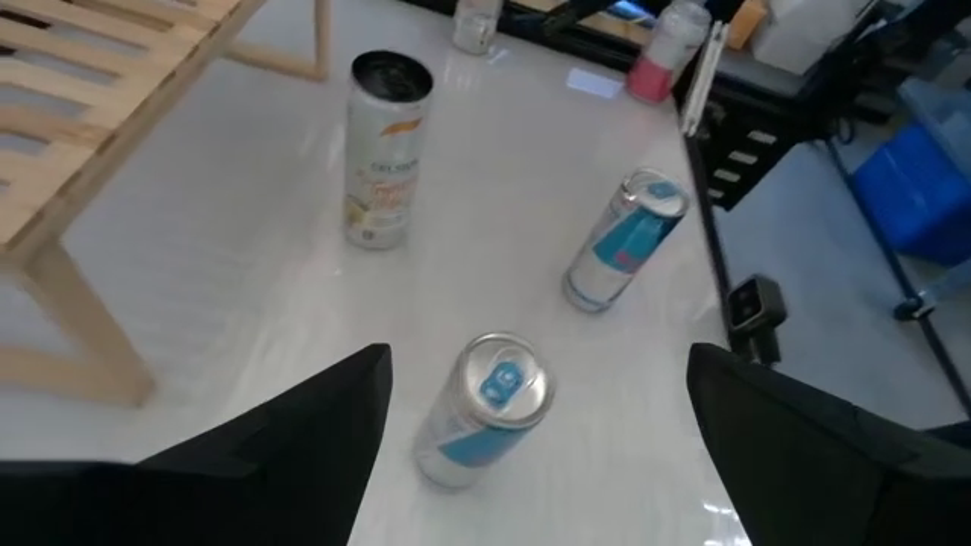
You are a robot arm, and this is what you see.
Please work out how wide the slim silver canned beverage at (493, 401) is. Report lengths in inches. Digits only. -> 1.8
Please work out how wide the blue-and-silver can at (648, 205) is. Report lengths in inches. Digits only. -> 1.9
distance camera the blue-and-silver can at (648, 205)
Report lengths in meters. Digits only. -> 0.350
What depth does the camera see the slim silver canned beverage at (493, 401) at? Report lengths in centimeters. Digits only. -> 23.2
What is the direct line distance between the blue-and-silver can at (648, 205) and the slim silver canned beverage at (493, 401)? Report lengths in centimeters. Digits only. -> 19.6
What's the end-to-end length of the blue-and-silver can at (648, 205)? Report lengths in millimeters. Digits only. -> 138
